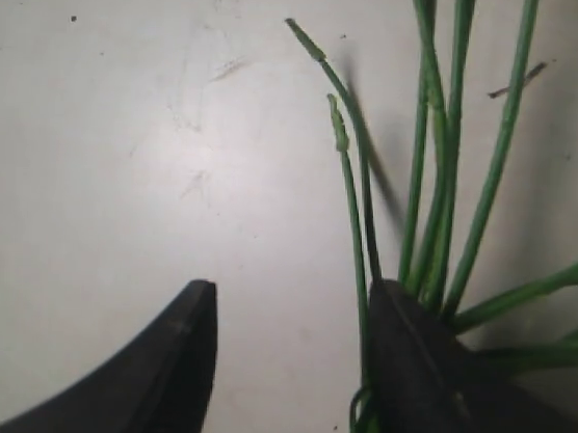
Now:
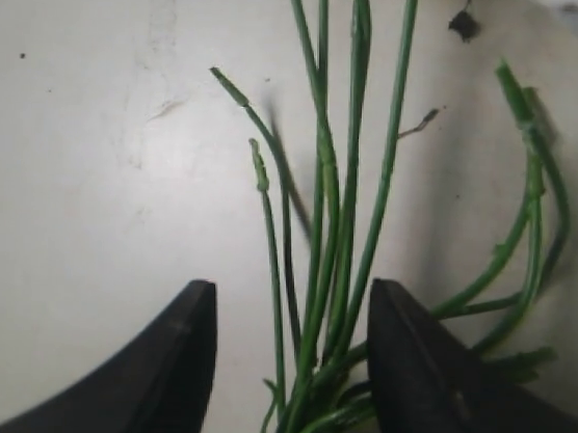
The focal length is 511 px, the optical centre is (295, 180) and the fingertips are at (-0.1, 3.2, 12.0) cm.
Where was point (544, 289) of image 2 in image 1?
out of view
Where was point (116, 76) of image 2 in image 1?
[174, 37]
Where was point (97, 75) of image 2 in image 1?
[153, 36]
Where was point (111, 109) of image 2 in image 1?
[168, 72]
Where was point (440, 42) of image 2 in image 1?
out of view
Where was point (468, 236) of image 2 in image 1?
out of view
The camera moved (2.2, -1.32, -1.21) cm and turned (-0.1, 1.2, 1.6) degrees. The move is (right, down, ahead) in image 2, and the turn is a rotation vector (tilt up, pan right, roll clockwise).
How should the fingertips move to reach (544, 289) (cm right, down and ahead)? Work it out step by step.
Same point in image 1: out of view, so can't triangulate
Depth by eye ≈ 13.9 cm
Right of the camera = (x − centre x) × depth ÷ focal length = (544 − 295) × 13.9 ÷ 511 = 6.8 cm
Down from the camera = (y − centre y) × depth ÷ focal length = (289 − 180) × 13.9 ÷ 511 = 3.0 cm
From the fingertips = (right, down, depth) − fingertips = (6.8, 3.0, 13.9) − (-0.1, 3.2, 12.0) = (6.9, -0.2, 1.9) cm
Would the fingertips close on that exact spot? no
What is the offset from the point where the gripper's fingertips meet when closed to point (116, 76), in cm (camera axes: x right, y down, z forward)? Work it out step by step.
Same point in image 1: (174, 37)
Lens distortion: small
Corrected for the turn = (174, 37) rotated by (0.1, -1.2, -1.6) degrees = (159, 39)
Parallax in x = 159 − 116 = 43 px
Pixels from centre = 159 − 295 = -136 px
Depth = (focal length × move right − pixels from centre × move ahead) ÷ parallax = (511 × 2.2 − (-136) × (-1.21)) ÷ 43 = (1124.2 − 164.56) ÷ 43 = 959.64 ÷ 43 = 22.3 cm
Right of the camera = (x − centre x) × depth ÷ focal length = (116 − 295) × 22.3 ÷ 511 = -7.8 cm
Down from the camera = (y − centre y) × depth ÷ focal length = (76 − 180) × 22.3 ÷ 511 = -4.5 cm
From the fingertips = (right, down, depth) − fingertips = (-7.8, -4.5, 22.3) − (-0.1, 3.2, 12.0) = (-7.7, -7.7, 10.3) cm
Would the fingertips close on that exact spot? no
